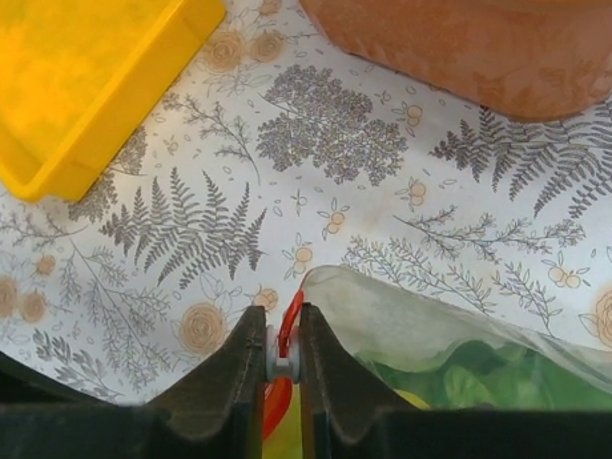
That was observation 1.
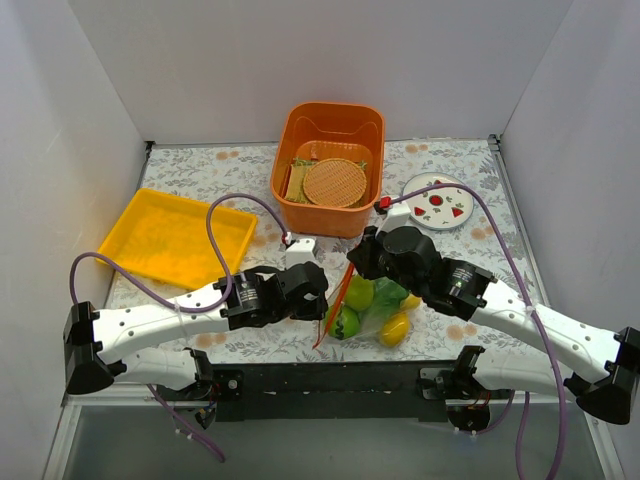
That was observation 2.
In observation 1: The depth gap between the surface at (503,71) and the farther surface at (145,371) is 0.12 m.
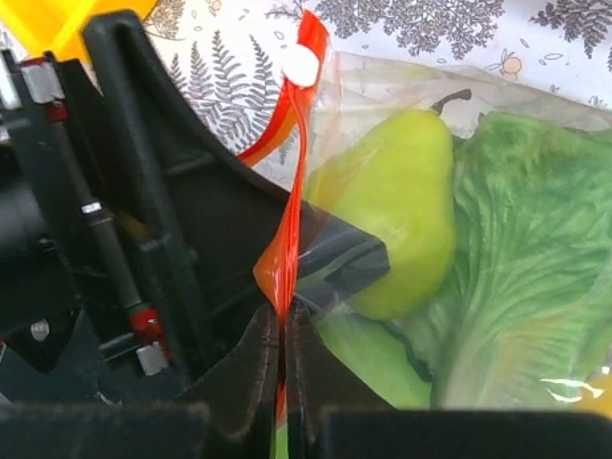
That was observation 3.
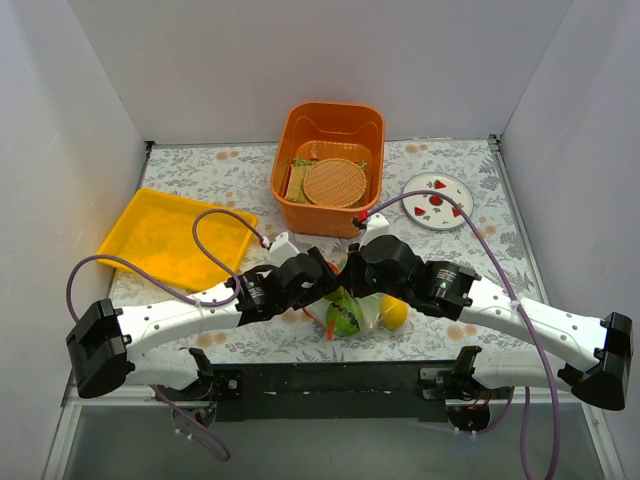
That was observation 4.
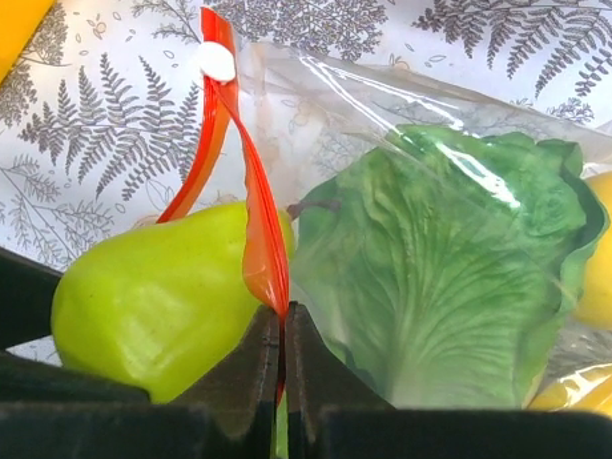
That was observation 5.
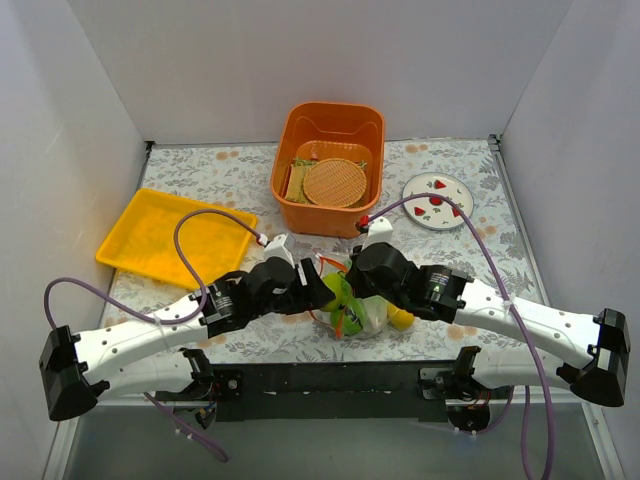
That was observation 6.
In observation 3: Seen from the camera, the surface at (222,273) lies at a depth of 0.15 m.
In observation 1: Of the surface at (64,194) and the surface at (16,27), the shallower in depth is the surface at (64,194).
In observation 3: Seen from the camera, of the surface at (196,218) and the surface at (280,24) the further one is the surface at (280,24).
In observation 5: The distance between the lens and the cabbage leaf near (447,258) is 0.21 m.
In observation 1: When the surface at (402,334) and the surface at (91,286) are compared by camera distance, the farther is the surface at (91,286).
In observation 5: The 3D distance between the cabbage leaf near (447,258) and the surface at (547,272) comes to 0.04 m.
